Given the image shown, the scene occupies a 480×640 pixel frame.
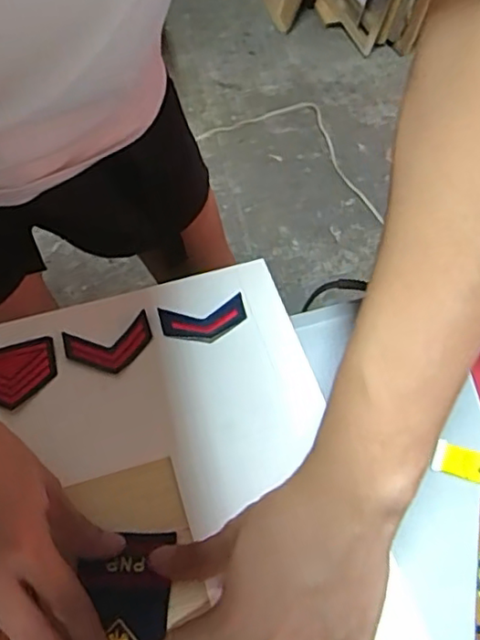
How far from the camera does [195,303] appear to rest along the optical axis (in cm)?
45.5

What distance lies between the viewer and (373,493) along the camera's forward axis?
0.280m

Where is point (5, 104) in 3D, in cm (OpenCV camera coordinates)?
(-13.9, -12.8, 35.3)

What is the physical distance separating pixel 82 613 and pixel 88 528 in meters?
0.046

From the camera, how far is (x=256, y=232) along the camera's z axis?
4.632 ft

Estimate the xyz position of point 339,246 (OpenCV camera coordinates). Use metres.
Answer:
(0.228, -0.168, 1.386)

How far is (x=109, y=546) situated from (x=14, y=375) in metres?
0.142

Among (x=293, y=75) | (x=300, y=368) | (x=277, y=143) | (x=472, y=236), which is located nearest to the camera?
(x=472, y=236)

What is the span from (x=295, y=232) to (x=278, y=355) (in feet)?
3.312

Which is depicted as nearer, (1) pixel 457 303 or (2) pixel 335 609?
(1) pixel 457 303

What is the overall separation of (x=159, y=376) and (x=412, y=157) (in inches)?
9.20

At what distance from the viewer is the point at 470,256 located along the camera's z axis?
25.4 centimetres

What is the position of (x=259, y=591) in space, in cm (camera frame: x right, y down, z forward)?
(1.0, 13.4, 29.3)

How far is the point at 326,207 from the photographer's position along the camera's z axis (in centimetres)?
144.7

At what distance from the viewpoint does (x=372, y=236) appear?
1.385 meters

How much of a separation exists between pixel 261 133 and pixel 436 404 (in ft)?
4.615

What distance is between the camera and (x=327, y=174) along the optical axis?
1495mm

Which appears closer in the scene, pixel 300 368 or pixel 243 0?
pixel 300 368

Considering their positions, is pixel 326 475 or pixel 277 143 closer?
pixel 326 475

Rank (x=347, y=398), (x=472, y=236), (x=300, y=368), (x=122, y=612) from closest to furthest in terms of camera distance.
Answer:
(x=472, y=236) → (x=347, y=398) → (x=122, y=612) → (x=300, y=368)

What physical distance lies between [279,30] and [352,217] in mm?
777

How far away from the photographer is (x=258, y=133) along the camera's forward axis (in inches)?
62.21

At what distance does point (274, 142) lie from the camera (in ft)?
5.116
